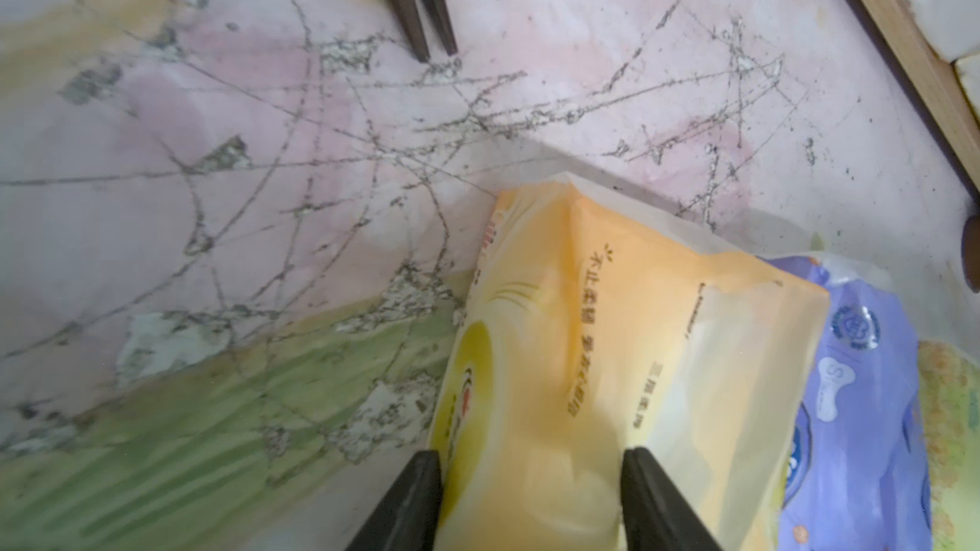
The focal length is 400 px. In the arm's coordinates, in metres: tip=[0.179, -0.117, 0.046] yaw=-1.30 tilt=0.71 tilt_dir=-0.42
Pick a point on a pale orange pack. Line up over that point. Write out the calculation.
Pale orange pack: at (617, 343)
Where the gripper would land: (532, 472)
Error right in the image: about 0.012 m
Error up in the image: about 0.030 m
Image right, in the arm's axes = (cos(yaw), sin(yaw)) = (cos(-1.30), sin(-1.30)) = (0.267, -0.964)
Image up, in the arm's axes = (-sin(yaw), cos(yaw)) = (0.964, 0.267)
Move = error right * image right + error up * image up = 0.012 * (0.267, -0.964) + 0.030 * (0.964, 0.267) = (0.032, -0.004) m
Target = tip + move = (0.179, -0.117) + (0.032, -0.004) = (0.211, -0.121) m
Distance to move = sqrt(0.032^2 + (-0.004)^2) = 0.032 m
Lined up before moving (within 0.02 m)? 0.032 >= 0.02, so no
